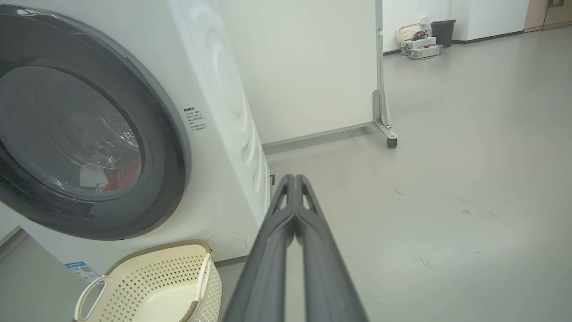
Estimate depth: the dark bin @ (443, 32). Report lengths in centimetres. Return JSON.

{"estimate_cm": 229.2}

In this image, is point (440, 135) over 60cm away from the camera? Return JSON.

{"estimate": true}

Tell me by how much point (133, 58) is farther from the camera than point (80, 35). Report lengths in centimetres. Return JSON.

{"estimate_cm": 5.4}

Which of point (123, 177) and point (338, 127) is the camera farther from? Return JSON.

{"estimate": "point (338, 127)"}

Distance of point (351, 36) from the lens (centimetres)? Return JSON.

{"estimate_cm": 86.1}

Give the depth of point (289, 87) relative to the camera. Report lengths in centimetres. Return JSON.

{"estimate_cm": 95.7}

